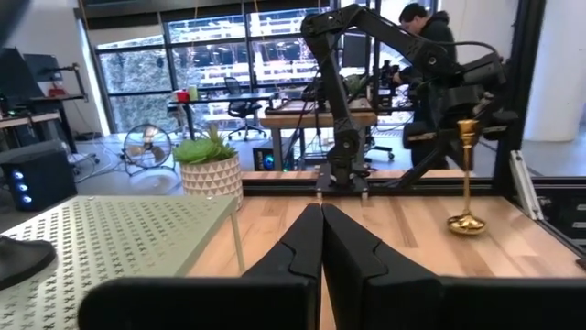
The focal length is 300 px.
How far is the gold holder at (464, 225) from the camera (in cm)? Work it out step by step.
True span: about 20.3 cm
Opposite edges: (466, 120), (466, 234)
Apparent span = 234 - 120 = 114 px
Depth = focal length * true span / apparent span = 300 * 20.3 / 114 = 53.4 cm
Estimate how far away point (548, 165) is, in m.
2.919
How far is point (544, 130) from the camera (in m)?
3.571
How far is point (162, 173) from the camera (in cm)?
365.6
